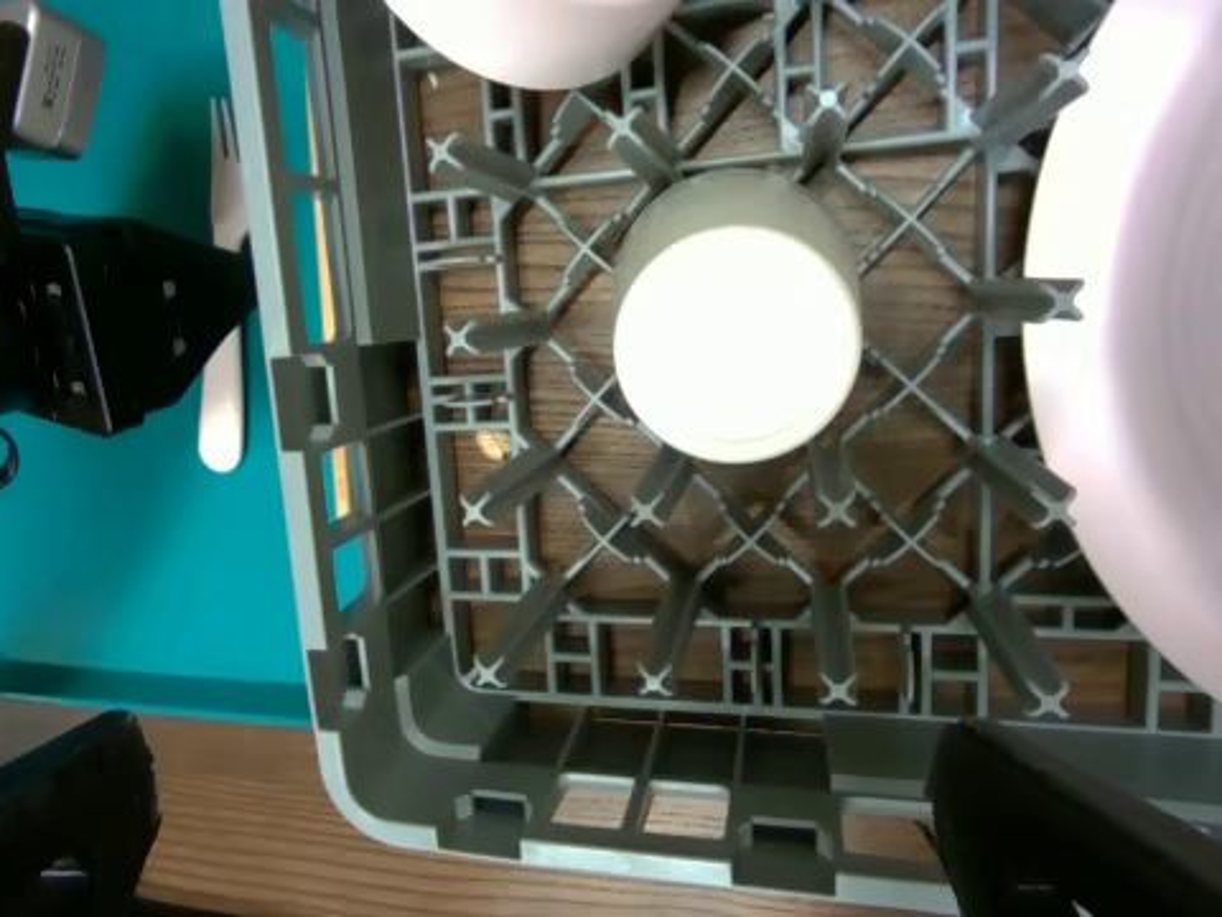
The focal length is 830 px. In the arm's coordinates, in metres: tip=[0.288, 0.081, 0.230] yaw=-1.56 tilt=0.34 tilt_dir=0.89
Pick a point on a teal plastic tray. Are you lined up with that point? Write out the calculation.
Teal plastic tray: at (95, 584)
Where the gripper would land: (707, 425)
Gap right in the picture ≈ -0.308 m
Gap up in the picture ≈ -0.103 m
Picture right, in the arm's axes = (cos(yaw), sin(yaw)) = (cos(-1.56), sin(-1.56)) = (0.011, -1.000)
Picture up, in the arm's axes = (-sin(yaw), cos(yaw)) = (1.000, 0.011)
Move = gap right × picture right + gap up × picture up = -0.308 × (0.011, -1.000) + (-0.103) × (1.000, 0.011) = (-0.106, 0.307) m
New position = tip + move = (0.288, 0.081) + (-0.106, 0.307) = (0.182, 0.388) m
Length of the move = √((-0.106)² + 0.307²) = 0.325 m
Lined up (within 0.02 m)? 0.325 ≥ 0.02, so no
